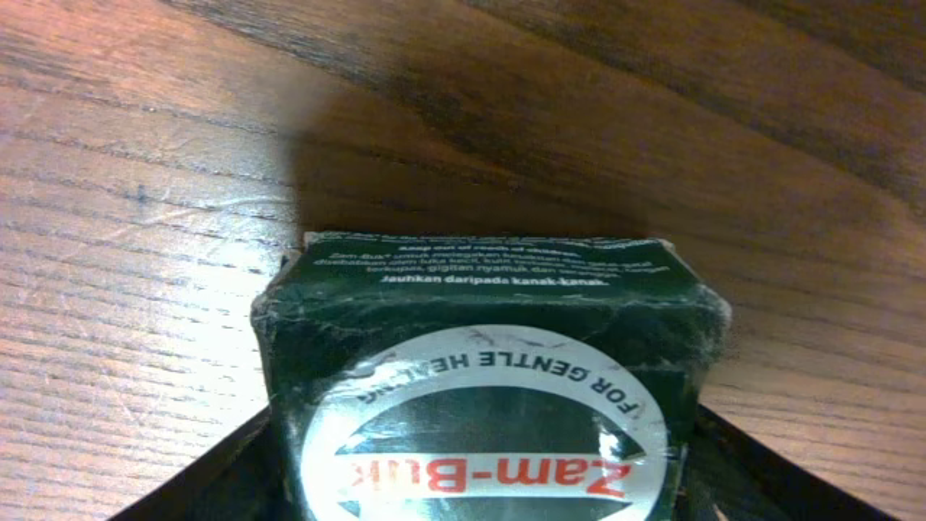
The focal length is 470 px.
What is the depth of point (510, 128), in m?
0.077
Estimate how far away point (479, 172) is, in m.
0.080
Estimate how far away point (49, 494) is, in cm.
10.5
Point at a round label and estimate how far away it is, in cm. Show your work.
Pixel: (489, 424)
Opposite edges: (310, 423), (663, 423)
Size in pixels = 663 - 310 = 353 px
Real size ≈ 5.0 cm
Depth = focal length × real size / size in pixels = 470 × 5.0 / 353 = 6.7 cm
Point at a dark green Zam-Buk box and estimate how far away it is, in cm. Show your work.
Pixel: (486, 362)
Opposite edges: (266, 376), (703, 376)
Size in pixels = 703 - 266 = 437 px
Real size ≈ 6.0 cm
Depth = focal length × real size / size in pixels = 470 × 6.0 / 437 = 6.5 cm
